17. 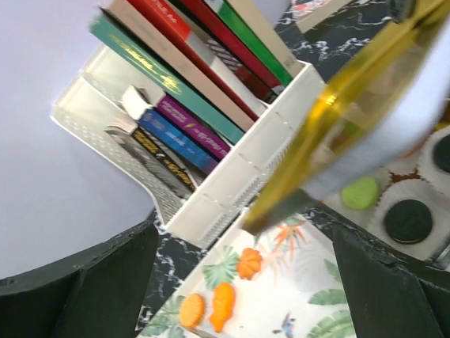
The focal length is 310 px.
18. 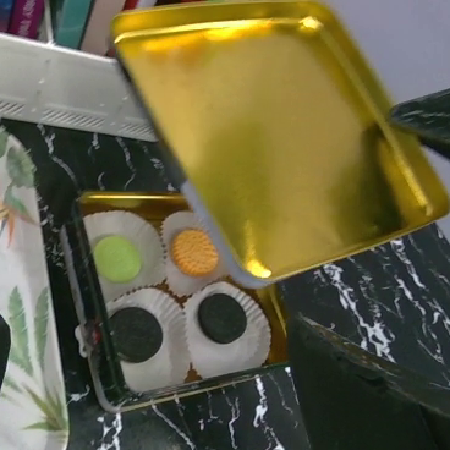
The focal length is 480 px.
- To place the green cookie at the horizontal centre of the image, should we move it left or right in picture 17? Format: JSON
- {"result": "left"}
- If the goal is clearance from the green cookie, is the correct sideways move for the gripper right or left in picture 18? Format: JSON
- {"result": "right"}
